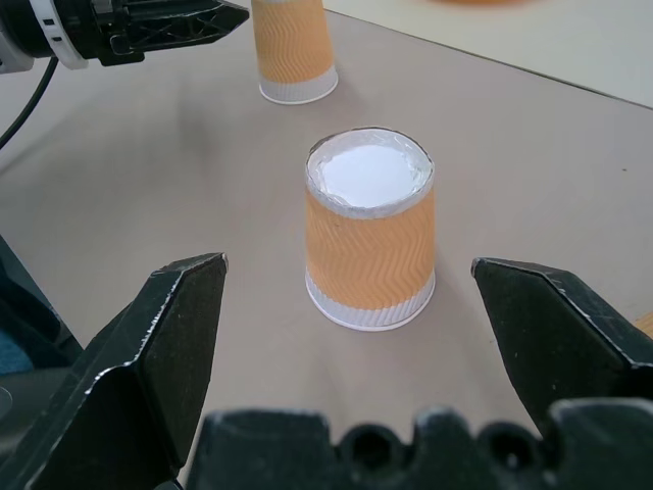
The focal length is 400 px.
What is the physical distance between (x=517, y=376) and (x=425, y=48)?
396 mm

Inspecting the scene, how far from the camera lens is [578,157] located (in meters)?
0.28

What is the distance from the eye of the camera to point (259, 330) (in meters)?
0.22

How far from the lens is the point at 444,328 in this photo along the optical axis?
0.21 m

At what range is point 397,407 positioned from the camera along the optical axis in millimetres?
189

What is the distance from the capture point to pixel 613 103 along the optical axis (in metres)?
0.32

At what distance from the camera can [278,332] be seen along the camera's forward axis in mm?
219

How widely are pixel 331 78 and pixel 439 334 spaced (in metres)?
0.25

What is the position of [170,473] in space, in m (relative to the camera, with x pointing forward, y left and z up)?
(0.069, 0.026, -0.040)

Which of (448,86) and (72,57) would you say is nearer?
(72,57)

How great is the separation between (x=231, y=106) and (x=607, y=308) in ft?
1.17

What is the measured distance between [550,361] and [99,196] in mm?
317

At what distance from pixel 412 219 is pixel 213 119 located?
0.817ft

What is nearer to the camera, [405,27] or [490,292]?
[490,292]

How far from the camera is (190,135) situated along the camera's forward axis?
34.6 centimetres

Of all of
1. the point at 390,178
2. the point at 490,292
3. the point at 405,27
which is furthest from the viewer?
the point at 405,27

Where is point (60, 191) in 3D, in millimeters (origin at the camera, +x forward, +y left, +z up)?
(312, 203, 40)

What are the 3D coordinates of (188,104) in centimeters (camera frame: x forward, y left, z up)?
(37.7, 12.5, 13.0)

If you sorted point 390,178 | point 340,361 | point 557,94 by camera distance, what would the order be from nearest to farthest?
point 390,178
point 340,361
point 557,94

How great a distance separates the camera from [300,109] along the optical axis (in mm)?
355

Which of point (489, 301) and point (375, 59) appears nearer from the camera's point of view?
point (489, 301)

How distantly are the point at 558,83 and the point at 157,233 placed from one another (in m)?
0.35

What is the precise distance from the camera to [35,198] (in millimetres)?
309
